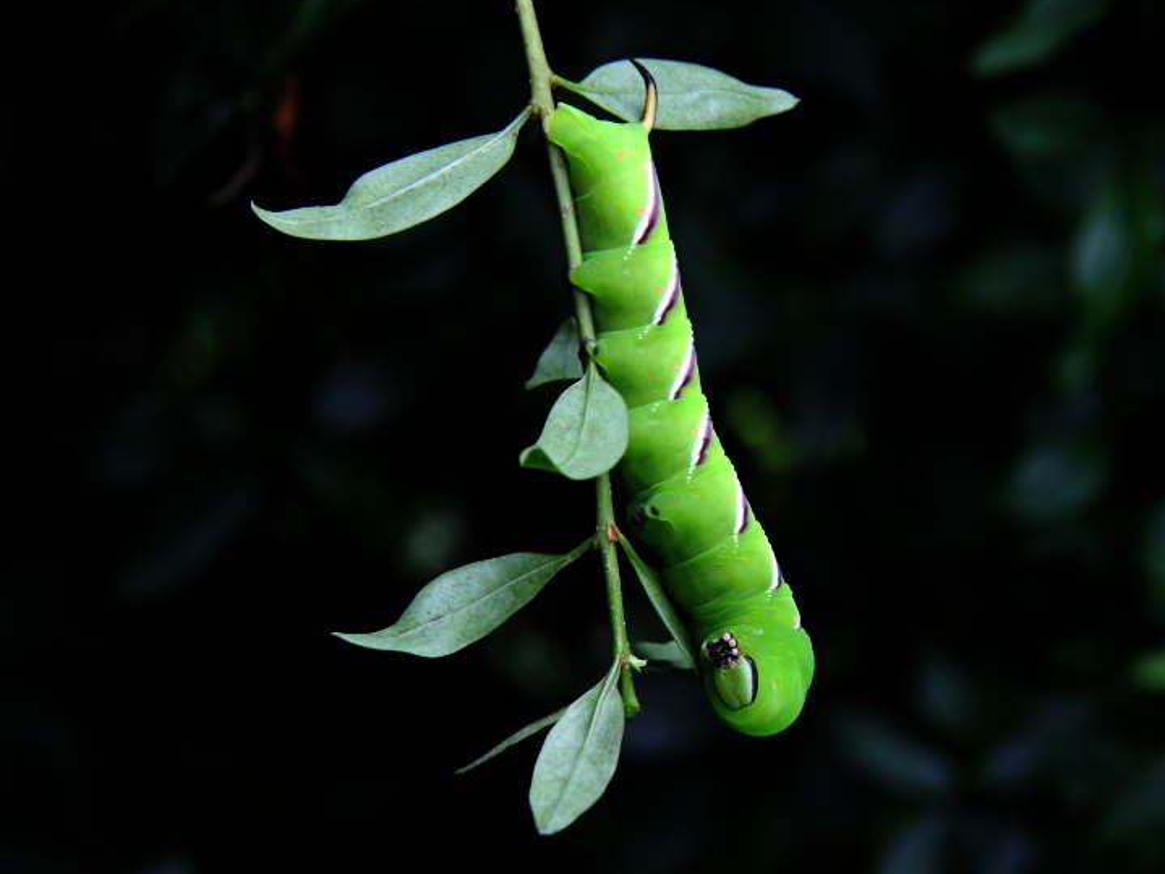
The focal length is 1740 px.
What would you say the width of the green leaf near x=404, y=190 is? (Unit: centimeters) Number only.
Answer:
0.8
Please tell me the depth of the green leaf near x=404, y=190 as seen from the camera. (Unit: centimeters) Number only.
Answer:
20.7
